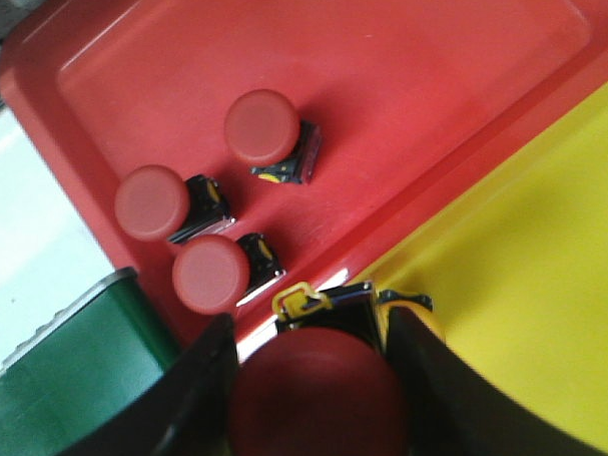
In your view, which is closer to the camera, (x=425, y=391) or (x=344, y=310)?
(x=425, y=391)

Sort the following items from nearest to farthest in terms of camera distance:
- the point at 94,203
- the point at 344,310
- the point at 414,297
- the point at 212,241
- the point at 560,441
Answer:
the point at 560,441 < the point at 344,310 < the point at 212,241 < the point at 414,297 < the point at 94,203

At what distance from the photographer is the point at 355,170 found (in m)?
0.292

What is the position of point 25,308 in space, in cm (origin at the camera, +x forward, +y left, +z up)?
(32.8, 18.1, -5.2)

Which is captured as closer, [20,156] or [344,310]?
[344,310]

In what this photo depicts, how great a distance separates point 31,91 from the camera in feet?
1.064

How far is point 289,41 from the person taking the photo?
30.6 centimetres

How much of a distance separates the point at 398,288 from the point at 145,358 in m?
0.142

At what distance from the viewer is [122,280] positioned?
25.6 centimetres

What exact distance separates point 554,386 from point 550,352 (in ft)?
0.060

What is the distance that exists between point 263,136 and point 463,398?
0.171 meters

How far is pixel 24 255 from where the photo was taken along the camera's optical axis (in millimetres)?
332

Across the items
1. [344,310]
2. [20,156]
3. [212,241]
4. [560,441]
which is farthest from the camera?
[20,156]

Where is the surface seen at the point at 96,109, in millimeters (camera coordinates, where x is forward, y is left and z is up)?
(328, 137, 78)

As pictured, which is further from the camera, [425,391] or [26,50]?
[26,50]

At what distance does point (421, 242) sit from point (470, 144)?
0.200ft

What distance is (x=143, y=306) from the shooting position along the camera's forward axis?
0.257 m

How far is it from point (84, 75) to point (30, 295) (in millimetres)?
149

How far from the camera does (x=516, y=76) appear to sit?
282 millimetres

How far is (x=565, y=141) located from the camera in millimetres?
277

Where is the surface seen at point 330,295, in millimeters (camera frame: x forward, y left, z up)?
(114, -6, -16)

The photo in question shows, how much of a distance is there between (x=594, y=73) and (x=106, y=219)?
280 mm

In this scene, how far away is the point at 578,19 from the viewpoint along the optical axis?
27.7 cm
